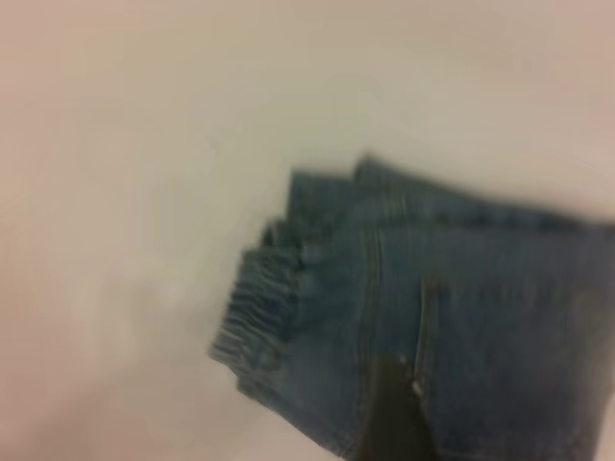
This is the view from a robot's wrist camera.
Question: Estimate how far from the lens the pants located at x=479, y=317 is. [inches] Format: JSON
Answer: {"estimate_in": 17.0}

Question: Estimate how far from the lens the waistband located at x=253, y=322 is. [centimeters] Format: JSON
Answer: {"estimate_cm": 46.5}

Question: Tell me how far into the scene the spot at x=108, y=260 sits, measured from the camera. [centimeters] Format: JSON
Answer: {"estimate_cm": 48.9}

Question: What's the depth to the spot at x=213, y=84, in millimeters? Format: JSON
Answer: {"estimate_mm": 502}

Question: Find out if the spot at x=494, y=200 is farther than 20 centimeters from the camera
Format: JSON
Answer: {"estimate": true}

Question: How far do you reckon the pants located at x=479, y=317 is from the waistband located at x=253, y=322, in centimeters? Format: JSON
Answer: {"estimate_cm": 17.3}

